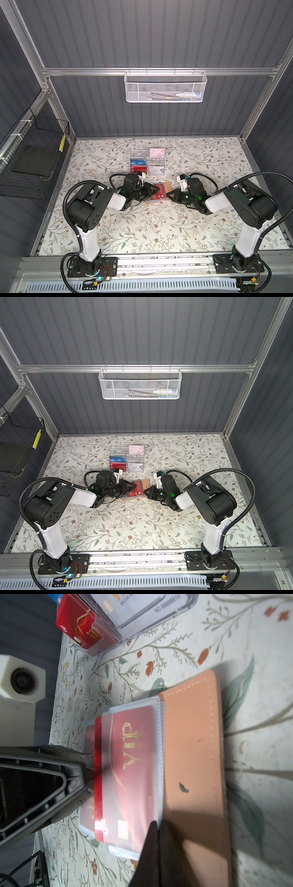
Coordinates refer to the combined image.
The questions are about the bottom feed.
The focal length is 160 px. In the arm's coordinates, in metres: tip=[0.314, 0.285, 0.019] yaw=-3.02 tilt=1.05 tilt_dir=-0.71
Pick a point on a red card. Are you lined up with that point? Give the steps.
Red card: at (132, 771)
Where the gripper would land if lowered straight down: (169, 827)
Error right in the image ≈ -0.015 m
Error up in the image ≈ 0.032 m
Image right, in the arm's axes = (cos(yaw), sin(yaw)) = (cos(-3.02), sin(-3.02)) = (-0.993, -0.121)
Image up, in the arm's axes = (-sin(yaw), cos(yaw)) = (0.121, -0.993)
Move = error right × image right + error up × image up = -0.015 × (-0.993, -0.121) + 0.032 × (0.121, -0.993) = (0.019, -0.030) m
New position = tip + move = (0.314, 0.285) + (0.019, -0.030) = (0.333, 0.255) m
Distance to move = √(0.019² + (-0.030)²) = 0.036 m
Lined up (within 0.02 m)? 0.036 ≥ 0.02, so no
